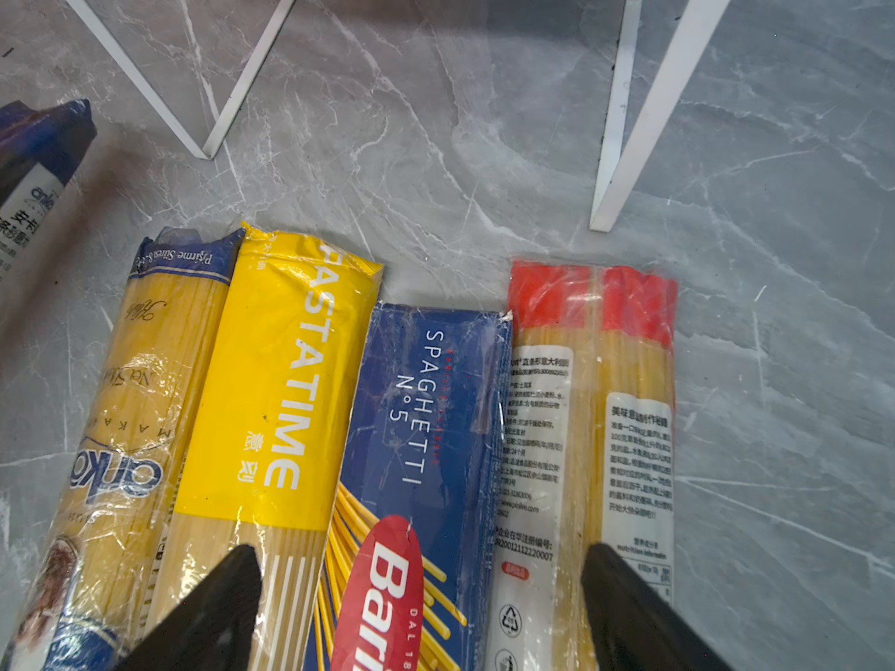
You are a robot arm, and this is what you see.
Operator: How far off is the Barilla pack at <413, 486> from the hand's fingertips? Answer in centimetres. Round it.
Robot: 7 cm.
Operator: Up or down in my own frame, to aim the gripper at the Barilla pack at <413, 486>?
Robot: Down.
